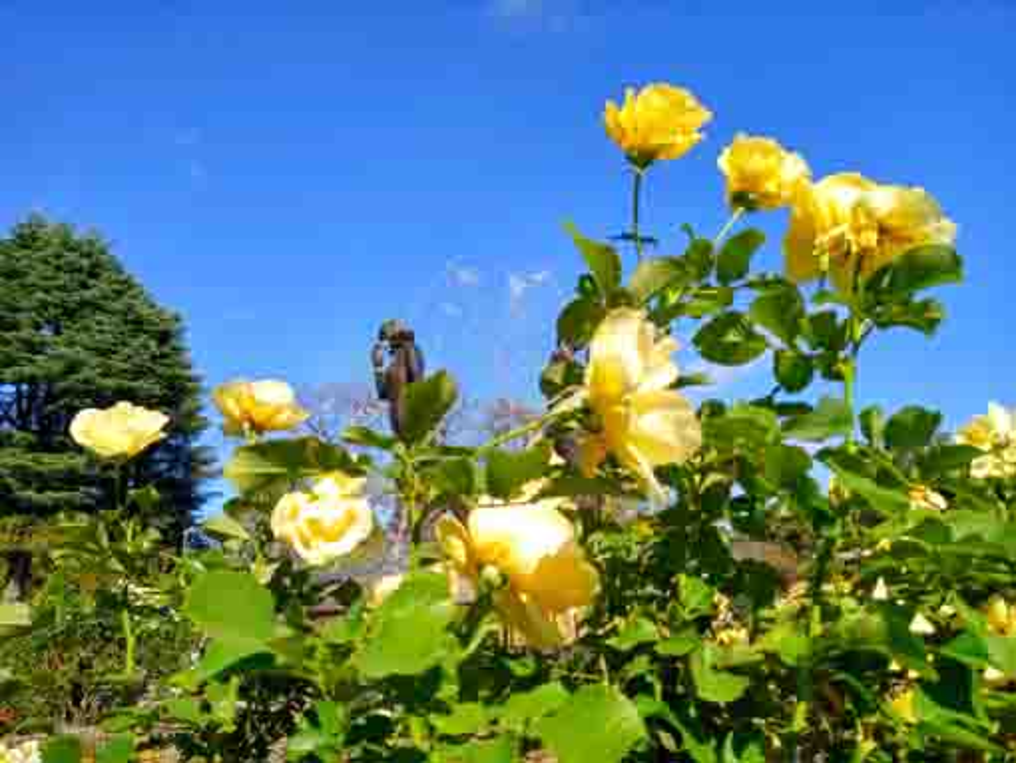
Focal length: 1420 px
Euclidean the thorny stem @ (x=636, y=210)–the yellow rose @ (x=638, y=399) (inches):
9.4
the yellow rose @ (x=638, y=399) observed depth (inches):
29.8
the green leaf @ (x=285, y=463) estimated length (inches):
2.8
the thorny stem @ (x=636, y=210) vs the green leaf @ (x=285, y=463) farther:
thorny stem
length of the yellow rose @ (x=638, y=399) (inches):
4.1
